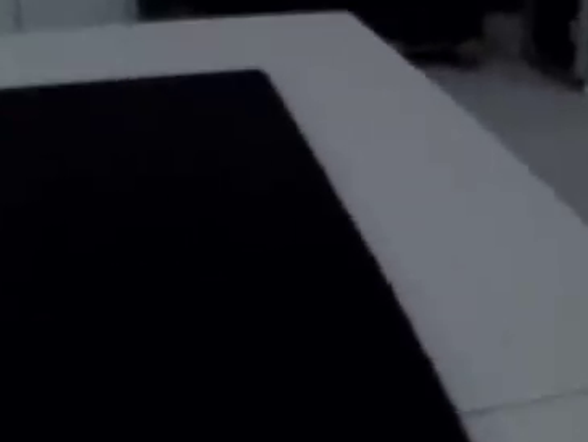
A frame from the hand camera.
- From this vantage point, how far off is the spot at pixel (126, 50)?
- 101 cm
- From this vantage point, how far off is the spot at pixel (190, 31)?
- 109 cm
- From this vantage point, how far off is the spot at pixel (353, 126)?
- 82 cm
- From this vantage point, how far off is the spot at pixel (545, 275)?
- 59 cm
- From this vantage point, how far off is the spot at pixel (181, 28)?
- 111 cm
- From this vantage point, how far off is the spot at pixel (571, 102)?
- 316 cm
